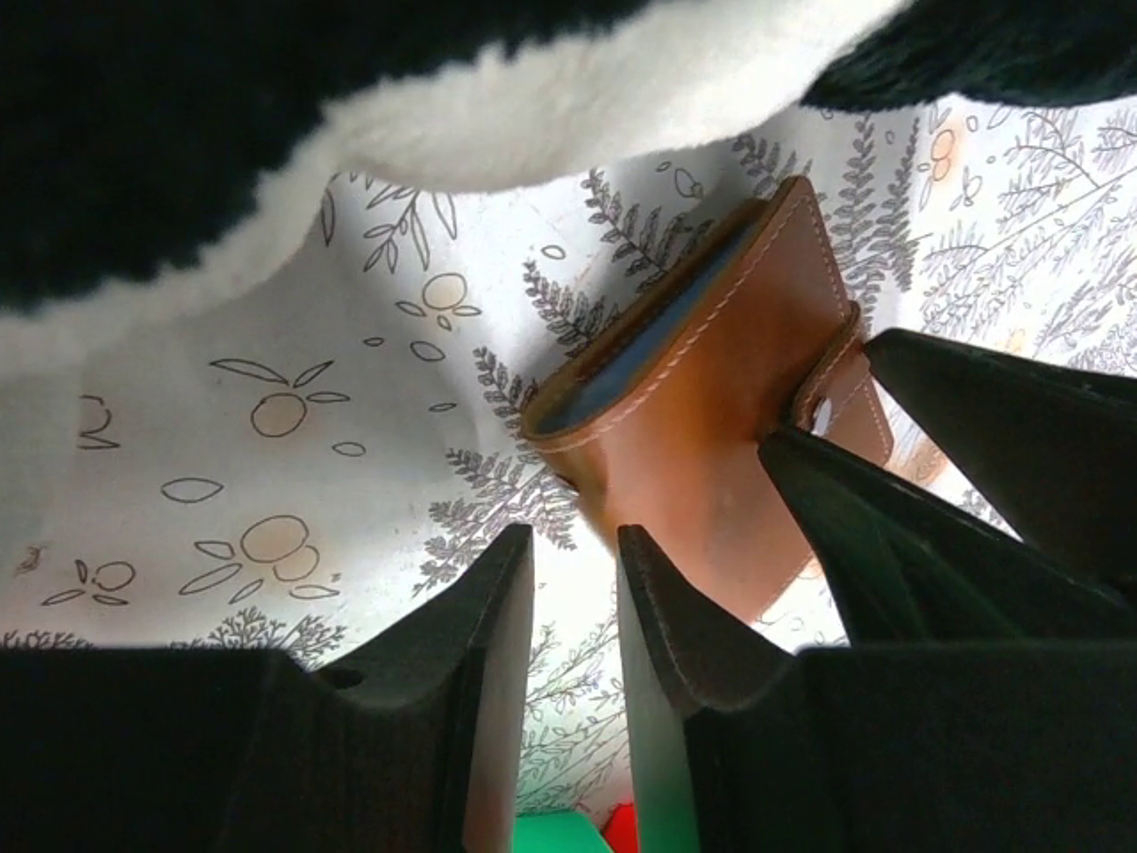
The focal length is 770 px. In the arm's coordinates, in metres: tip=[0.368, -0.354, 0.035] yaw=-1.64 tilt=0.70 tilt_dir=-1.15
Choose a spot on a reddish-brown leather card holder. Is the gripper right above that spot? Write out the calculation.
Reddish-brown leather card holder: pixel (727, 356)
Going straight down, the gripper lands at: (523, 483)
Gap right in the image ~ 0.037 m
Gap up in the image ~ 0.027 m
Image right, in the arm's axes = (cos(yaw), sin(yaw)) = (cos(-1.64), sin(-1.64)) = (-0.069, -0.998)
Image up, in the arm's axes = (-sin(yaw), cos(yaw)) = (0.998, -0.069)
Move = gap right * image right + gap up * image up = 0.037 * (-0.069, -0.998) + 0.027 * (0.998, -0.069) = (0.024, -0.039) m
Goal = tip + move = (0.368, -0.354) + (0.024, -0.039) = (0.392, -0.393) m
Length of the move = sqrt(0.024**2 + (-0.039)**2) = 0.046 m
Lined up (within 0.02 m)? 0.046 >= 0.02, so no
